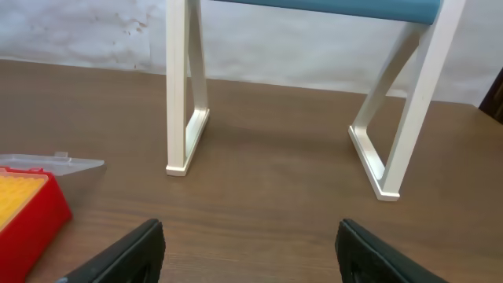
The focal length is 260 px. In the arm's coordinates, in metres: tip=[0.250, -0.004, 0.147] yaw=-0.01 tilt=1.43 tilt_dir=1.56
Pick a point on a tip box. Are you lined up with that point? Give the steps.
Tip box: at (23, 208)
Where the gripper would land if lowered vertically: below the picture
Gap right in the picture ~ -0.185 m
Gap up in the picture ~ 0.078 m
Picture right, in the arm's axes = (cos(yaw), sin(yaw)) = (cos(-0.01), sin(-0.01)) = (1.000, -0.010)
Picture up, in the arm's axes = (-sin(yaw), cos(yaw)) = (0.010, 1.000)
Move = gap right * picture right + gap up * picture up = -0.185 * (1.000, -0.010) + 0.078 * (0.010, 1.000) = (-0.184, 0.080) m
Target = tip + move = (0.250, -0.004) + (-0.184, 0.080) = (0.066, 0.076) m
Distance to move = sqrt((-0.184)**2 + 0.080**2) = 0.201 m
Lined up (within 0.02 m)? 0.201 >= 0.02, so no
